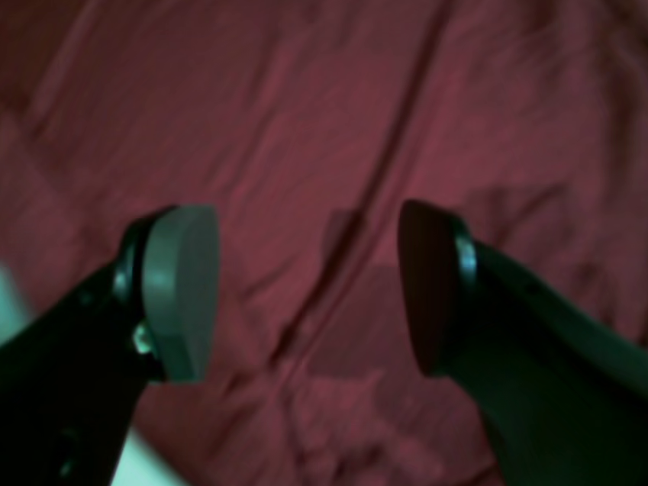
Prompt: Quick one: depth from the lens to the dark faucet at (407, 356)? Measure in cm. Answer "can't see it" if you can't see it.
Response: can't see it

